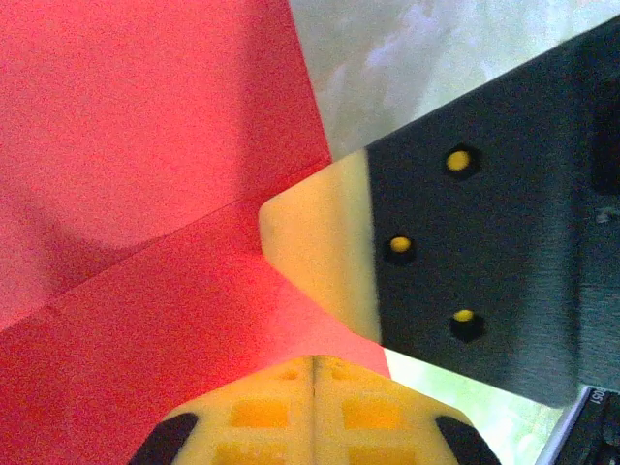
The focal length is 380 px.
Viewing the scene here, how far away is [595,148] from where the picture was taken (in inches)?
2.28

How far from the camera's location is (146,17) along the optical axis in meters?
0.078

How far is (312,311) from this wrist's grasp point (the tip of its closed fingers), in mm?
18

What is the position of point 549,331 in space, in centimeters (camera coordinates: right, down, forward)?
(3.9, 1.6, 6.1)

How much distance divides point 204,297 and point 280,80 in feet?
0.190

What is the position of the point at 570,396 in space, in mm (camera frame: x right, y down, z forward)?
(44, 28, 63)

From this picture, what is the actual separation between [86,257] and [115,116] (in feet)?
0.094

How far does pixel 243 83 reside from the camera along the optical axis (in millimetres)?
92

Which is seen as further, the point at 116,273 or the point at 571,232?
the point at 116,273

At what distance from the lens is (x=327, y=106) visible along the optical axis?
10.8 cm

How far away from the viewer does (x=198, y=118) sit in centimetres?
8.6

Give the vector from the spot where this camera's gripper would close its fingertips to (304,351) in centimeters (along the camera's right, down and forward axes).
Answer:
(-0.3, 0.5, 1.6)

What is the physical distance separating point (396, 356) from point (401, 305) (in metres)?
0.078

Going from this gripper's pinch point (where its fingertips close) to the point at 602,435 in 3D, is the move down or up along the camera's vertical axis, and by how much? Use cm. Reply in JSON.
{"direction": "down", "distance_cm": 11.4}

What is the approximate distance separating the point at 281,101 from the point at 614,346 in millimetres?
87

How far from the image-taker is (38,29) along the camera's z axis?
67 mm

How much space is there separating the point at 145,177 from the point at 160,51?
2.7 centimetres

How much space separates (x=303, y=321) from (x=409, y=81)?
86mm

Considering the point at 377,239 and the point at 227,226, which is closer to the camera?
the point at 377,239

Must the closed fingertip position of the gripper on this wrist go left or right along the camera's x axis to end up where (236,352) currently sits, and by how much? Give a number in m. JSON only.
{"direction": "left", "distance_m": 0.020}

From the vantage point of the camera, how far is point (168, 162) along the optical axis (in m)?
0.083

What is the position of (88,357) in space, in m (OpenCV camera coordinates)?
(-0.045, 0.026, 0.077)

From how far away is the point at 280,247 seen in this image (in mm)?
89

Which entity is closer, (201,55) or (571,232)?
(571,232)

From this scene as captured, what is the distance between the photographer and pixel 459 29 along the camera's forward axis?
0.467 ft
